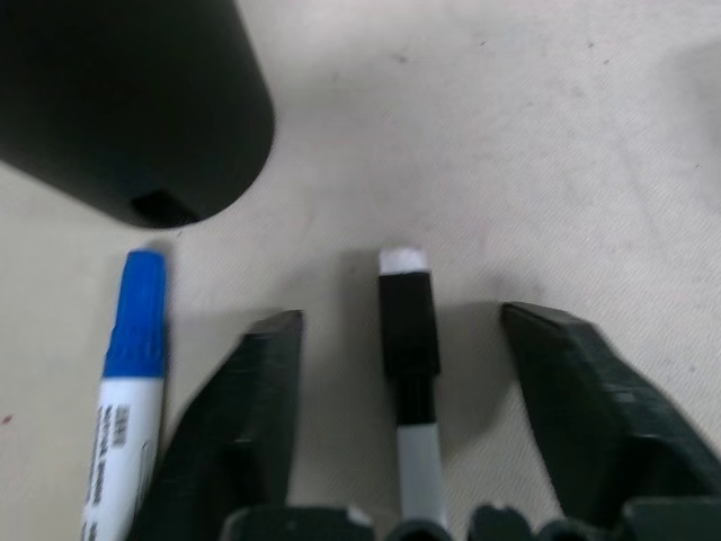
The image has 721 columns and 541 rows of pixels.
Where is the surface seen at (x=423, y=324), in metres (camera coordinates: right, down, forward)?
(0.015, 0.012, 0.105)

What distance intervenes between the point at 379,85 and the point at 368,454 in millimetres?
106

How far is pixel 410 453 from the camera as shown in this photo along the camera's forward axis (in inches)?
3.85

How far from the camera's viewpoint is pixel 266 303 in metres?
0.120

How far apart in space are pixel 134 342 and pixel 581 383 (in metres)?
0.100

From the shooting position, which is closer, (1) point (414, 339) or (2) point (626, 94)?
(1) point (414, 339)

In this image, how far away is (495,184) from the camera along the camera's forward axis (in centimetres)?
12.4

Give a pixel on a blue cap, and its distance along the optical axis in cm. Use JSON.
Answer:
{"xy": [133, 373], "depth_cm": 10.8}

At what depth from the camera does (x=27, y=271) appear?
12.9 cm

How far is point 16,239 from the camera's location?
0.131 meters

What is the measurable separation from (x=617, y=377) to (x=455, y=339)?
46 mm

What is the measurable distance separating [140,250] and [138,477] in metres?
0.058

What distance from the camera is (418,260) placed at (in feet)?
0.381

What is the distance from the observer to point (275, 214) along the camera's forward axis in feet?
0.419

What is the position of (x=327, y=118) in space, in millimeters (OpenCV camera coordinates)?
(-10, -47, 135)

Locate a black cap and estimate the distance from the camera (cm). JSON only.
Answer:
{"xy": [408, 373], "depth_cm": 10.2}

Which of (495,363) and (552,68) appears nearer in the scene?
(495,363)

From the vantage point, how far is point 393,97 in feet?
0.443
